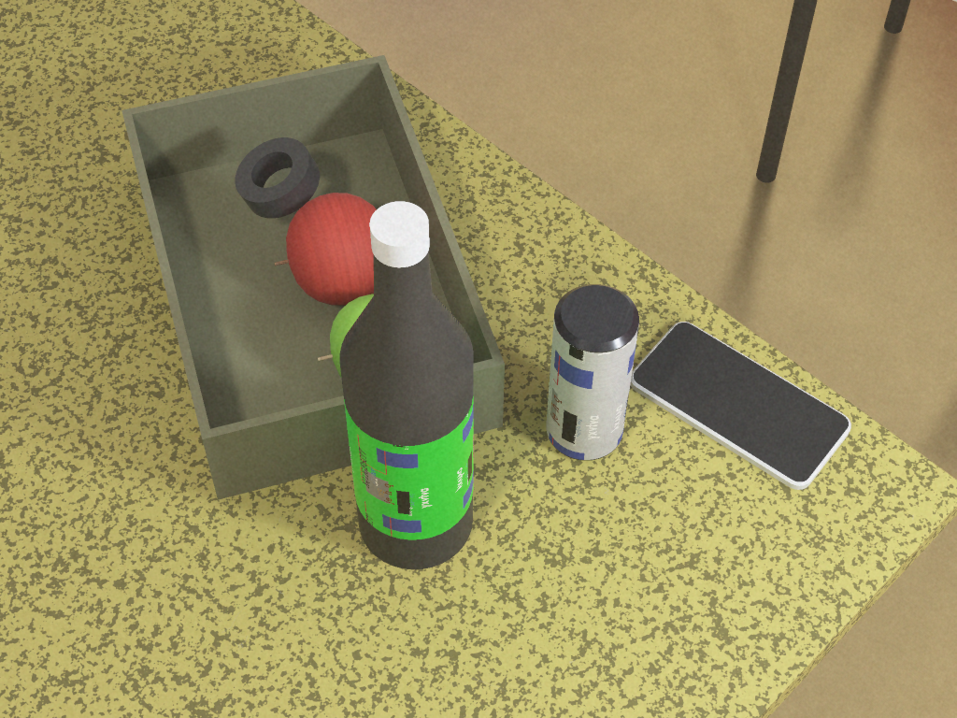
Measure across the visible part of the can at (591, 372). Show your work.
Physical size ≈ 5.1 cm
Endpoints: (551, 368), (631, 376)
Size in the image = √((631 − 551)² + (376 − 368)²) = 80 px
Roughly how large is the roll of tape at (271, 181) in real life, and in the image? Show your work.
Physical size ≈ 5.6 cm
Endpoints: (244, 200), (310, 156)
Size in the image = √((310 − 244)² + (200 − 156)²) = 79 px
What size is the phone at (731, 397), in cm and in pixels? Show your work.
Physical size ≈ 14.4 cm
Endpoints: (653, 349), (829, 458)
Size in the image = √((829 − 653)² + (458 − 349)²) = 207 px
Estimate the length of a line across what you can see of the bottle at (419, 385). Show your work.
Physical size ≈ 7.4 cm
Endpoints: (342, 385), (473, 385)
Size in the image = 473 − 342 = 131 px
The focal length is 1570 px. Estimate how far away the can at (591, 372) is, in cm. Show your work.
Depth = focal length × physical size ÷ size in the image = 1570 × 5.1 ÷ 80 = 100.1 cm
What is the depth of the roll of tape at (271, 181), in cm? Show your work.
Depth = focal length × physical size ÷ size in the image = 1570 × 5.6 ÷ 79 = 111.3 cm
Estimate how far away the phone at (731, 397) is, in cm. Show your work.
Depth = focal length × physical size ÷ size in the image = 1570 × 14.4 ÷ 207 = 109.2 cm
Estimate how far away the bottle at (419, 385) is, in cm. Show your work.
Depth = focal length × physical size ÷ size in the image = 1570 × 7.4 ÷ 131 = 88.7 cm
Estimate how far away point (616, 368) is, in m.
0.98
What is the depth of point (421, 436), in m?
0.89
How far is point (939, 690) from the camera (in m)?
1.77
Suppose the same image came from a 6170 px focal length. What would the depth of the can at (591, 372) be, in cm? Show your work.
Depth = focal length × physical size ÷ size in the image = 6170 × 5.1 ÷ 80 = 393.3 cm
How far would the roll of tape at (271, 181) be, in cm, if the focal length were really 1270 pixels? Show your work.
Depth = focal length × physical size ÷ size in the image = 1270 × 5.6 ÷ 79 = 90.0 cm
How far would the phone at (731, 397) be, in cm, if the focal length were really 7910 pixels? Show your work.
Depth = focal length × physical size ÷ size in the image = 7910 × 14.4 ÷ 207 = 550.3 cm
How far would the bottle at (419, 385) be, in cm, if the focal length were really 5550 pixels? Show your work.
Depth = focal length × physical size ÷ size in the image = 5550 × 7.4 ÷ 131 = 313.5 cm
